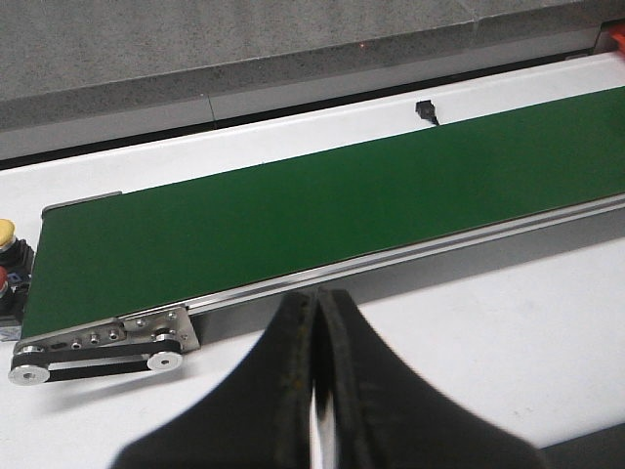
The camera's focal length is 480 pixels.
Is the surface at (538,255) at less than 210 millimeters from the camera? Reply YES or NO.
NO
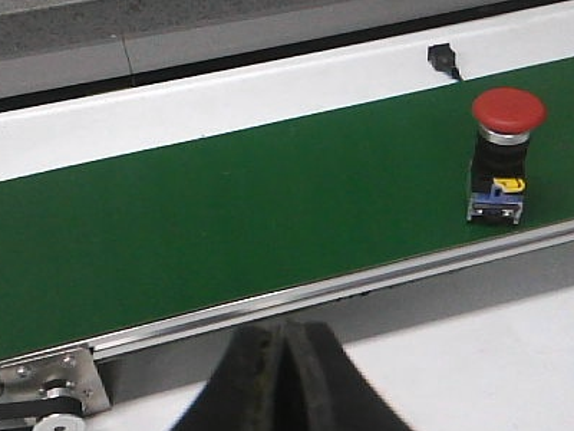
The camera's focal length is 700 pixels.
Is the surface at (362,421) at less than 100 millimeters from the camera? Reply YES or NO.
YES
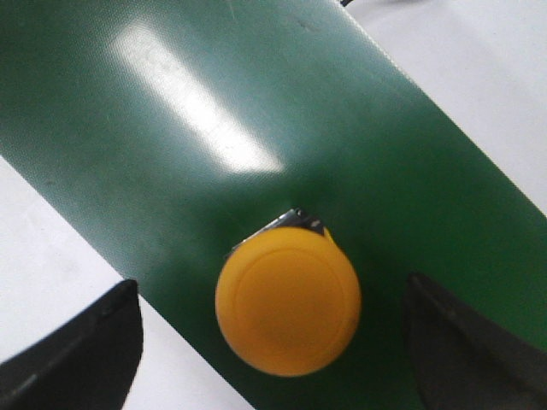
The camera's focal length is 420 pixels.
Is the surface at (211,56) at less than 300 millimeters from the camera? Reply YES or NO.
YES
